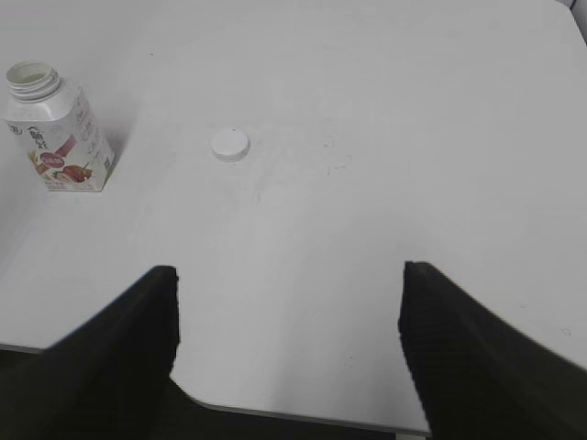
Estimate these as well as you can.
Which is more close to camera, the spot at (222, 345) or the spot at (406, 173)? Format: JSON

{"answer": "spot at (222, 345)"}

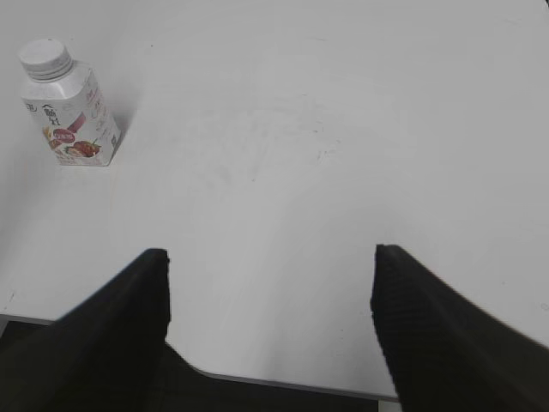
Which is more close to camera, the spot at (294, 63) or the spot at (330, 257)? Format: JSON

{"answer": "spot at (330, 257)"}

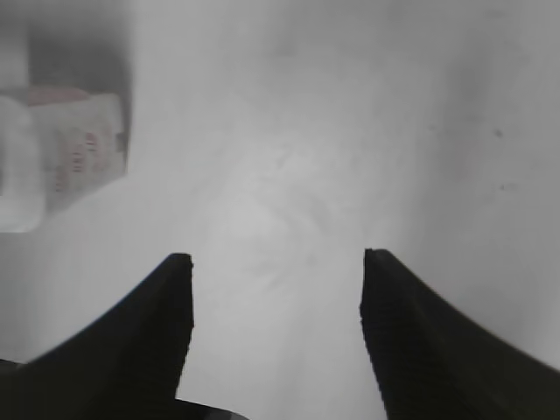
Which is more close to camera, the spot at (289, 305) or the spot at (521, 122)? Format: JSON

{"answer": "spot at (521, 122)"}

